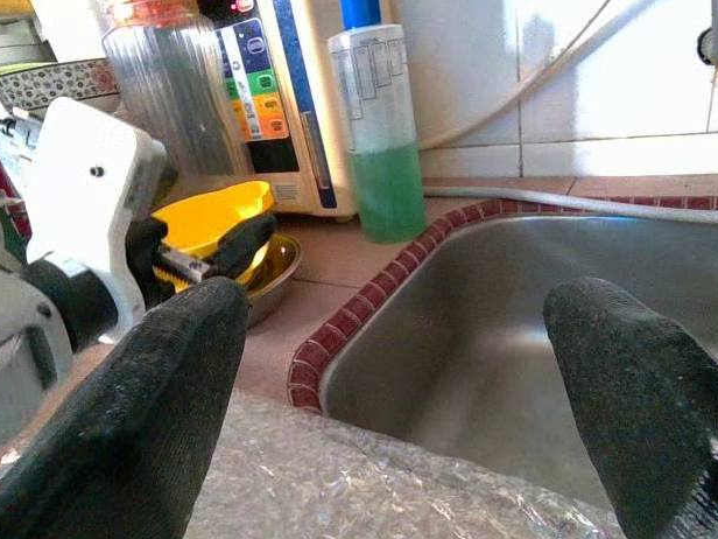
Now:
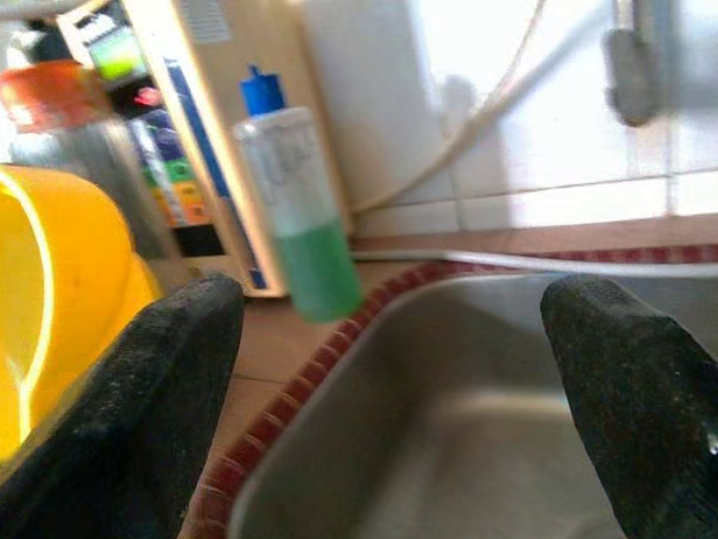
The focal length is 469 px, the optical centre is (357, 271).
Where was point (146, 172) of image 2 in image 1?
[229, 82]
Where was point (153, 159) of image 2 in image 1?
[238, 70]
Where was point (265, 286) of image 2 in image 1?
[335, 205]
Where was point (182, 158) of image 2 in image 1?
[269, 69]
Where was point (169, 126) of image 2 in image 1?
[260, 35]
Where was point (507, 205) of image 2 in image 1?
[572, 153]
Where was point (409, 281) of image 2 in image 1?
[471, 216]
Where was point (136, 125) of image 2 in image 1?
[227, 33]
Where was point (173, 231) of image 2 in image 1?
[247, 145]
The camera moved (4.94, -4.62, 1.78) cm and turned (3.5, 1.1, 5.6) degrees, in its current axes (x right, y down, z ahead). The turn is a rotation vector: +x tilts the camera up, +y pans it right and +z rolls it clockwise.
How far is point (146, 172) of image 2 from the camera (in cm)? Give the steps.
Same point in image 1: (229, 82)
Lens distortion: small
With the camera's turn undone = (229, 82) rotated by (-3.5, -1.1, -5.6) degrees = (206, 127)
Disparity in x = 206 - 146 = 60 px
Pixels from centre = 206 - 357 = -151 px
Depth = (focal length × move right - pixels from centre × move ahead) / disparity = (469 × 4.94 - (-151) × 1.78) / 60 = (2316.86 - (-268.78)) / 60 = 2585.64 / 60 = 43.1 cm
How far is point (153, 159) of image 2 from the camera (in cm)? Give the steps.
Same point in image 1: (238, 70)
Lens distortion: small
With the camera's turn undone = (238, 70) rotated by (-3.5, -1.1, -5.6) degrees = (214, 115)
Disparity in x = 214 - 153 = 61 px
Pixels from centre = 214 - 357 = -143 px
Depth = (focal length × move right - pixels from centre × move ahead) / disparity = (469 × 4.94 - (-143) × 1.78) / 61 = (2316.86 - (-254.54)) / 61 = 2571.4 / 61 = 42.2 cm
